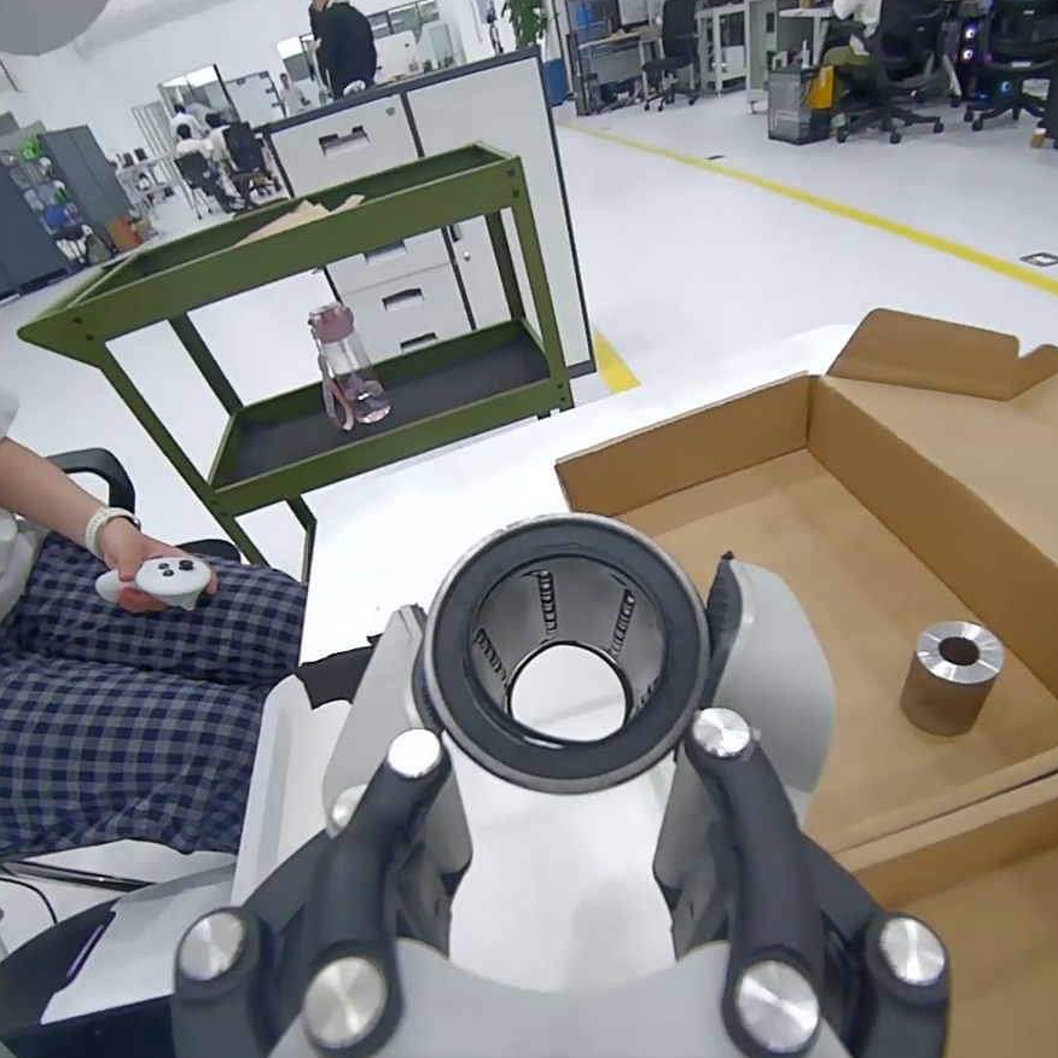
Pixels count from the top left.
Question: If this photo were printed on clear film and viewed from the back, would the green cart be on the right or left of the small metal cylinder near (952,676)?
Answer: right

Question: If the green cart shifted slightly left in the frame, would the horizontal distance between the green cart and the small metal cylinder near (952,676) shrink?
Answer: no

Question: If a portrait-mode effect kept the foreground crisp and blurred the background, which of the small metal cylinder near (952,676) or the green cart would end up blurrier?
Answer: the green cart

Question: In a nearest-first ordering of the small metal cylinder near (952,676) and the green cart by distance from the camera, would placing the green cart first be wrong or correct?
Answer: wrong

Question: Treating the picture as a map oriented with north at the top, which is further south: the green cart or the small metal cylinder near (952,676)?
Answer: the small metal cylinder

